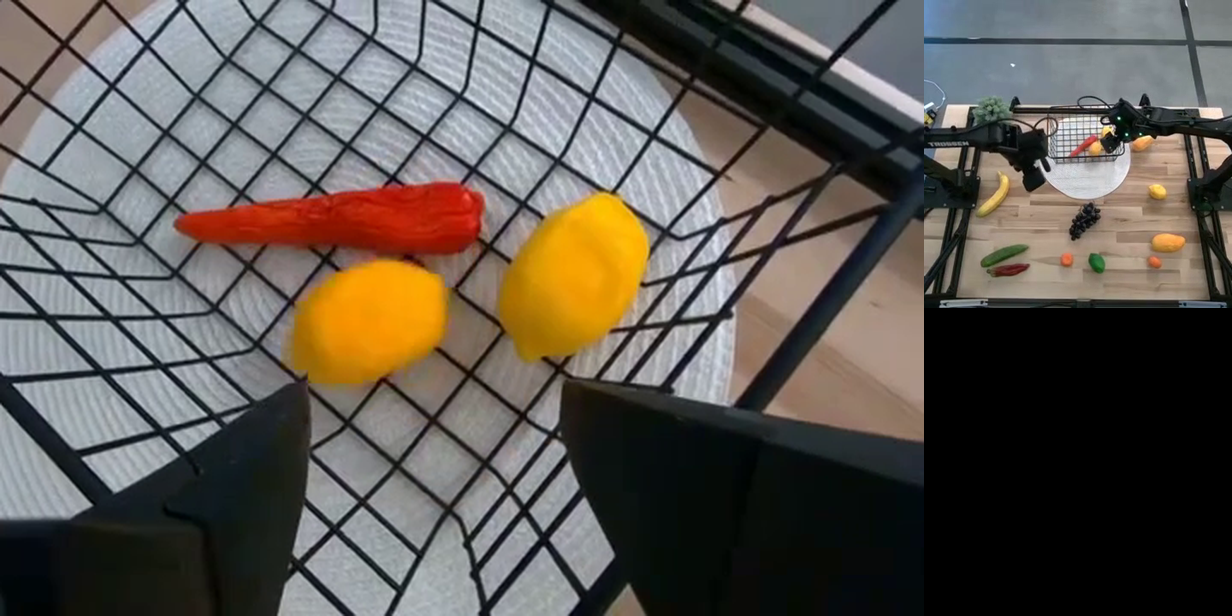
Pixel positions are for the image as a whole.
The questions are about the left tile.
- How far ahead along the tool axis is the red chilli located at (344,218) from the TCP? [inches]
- about 5.9in
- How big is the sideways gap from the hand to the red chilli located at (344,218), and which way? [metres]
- left by 0.029m
